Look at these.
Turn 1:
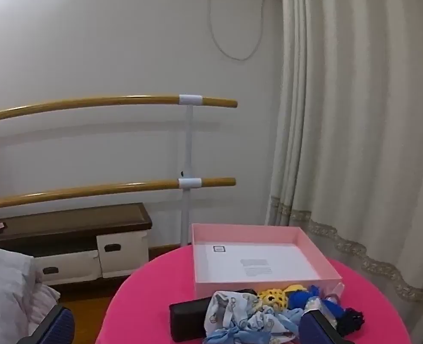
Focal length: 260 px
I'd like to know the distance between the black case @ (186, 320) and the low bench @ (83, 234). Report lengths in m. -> 1.34 metres
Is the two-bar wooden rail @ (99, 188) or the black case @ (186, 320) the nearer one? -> The black case
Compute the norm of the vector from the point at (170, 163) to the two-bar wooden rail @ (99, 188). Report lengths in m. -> 0.63 metres
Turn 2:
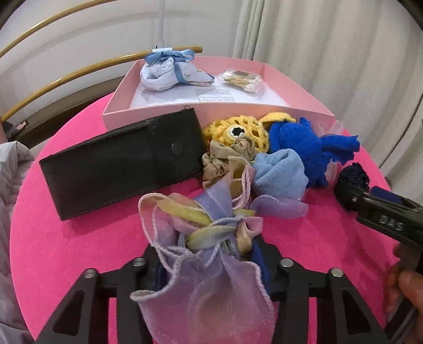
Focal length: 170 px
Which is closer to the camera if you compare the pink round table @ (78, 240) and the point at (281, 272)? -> The point at (281, 272)
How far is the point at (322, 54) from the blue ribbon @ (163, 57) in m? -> 1.08 metres
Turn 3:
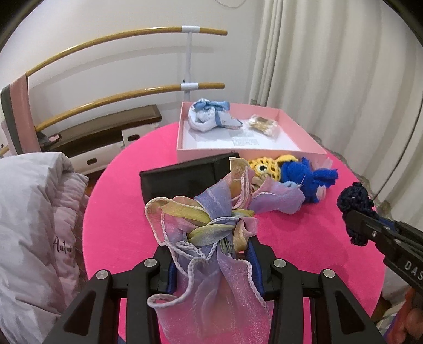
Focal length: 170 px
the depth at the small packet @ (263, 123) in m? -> 0.49 metres
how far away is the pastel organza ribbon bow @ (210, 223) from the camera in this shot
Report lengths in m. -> 0.10 metres
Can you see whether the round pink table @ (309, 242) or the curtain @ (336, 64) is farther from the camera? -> The curtain
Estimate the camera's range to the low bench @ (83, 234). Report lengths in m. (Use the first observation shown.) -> 1.49 metres
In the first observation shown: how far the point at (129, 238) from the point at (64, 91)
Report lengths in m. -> 1.10 metres
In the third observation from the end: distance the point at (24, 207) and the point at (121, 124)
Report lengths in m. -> 0.90 metres
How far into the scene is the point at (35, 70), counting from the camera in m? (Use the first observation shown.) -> 1.47 metres
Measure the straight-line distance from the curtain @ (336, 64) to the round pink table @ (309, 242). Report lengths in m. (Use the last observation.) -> 1.26 metres
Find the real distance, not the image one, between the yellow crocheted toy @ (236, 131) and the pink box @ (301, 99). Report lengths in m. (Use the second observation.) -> 0.19 metres
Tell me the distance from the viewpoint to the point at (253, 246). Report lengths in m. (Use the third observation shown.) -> 0.09 metres
